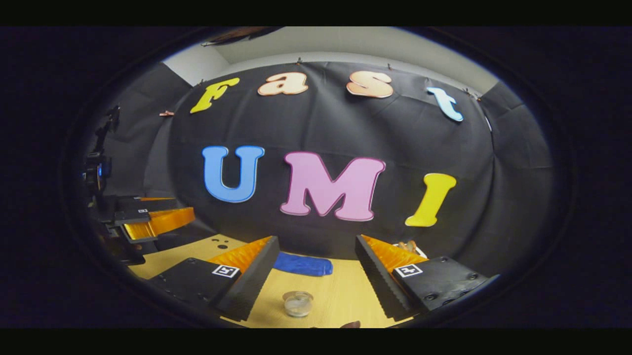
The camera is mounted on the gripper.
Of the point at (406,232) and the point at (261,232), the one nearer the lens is the point at (406,232).
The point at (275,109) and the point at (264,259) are 0.69 m apart.
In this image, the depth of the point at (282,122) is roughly 0.58 m.
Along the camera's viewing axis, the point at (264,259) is 0.10 m out.
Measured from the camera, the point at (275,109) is 0.57 m away.
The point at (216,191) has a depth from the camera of 0.61 m.
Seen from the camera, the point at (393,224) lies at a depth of 0.59 m.
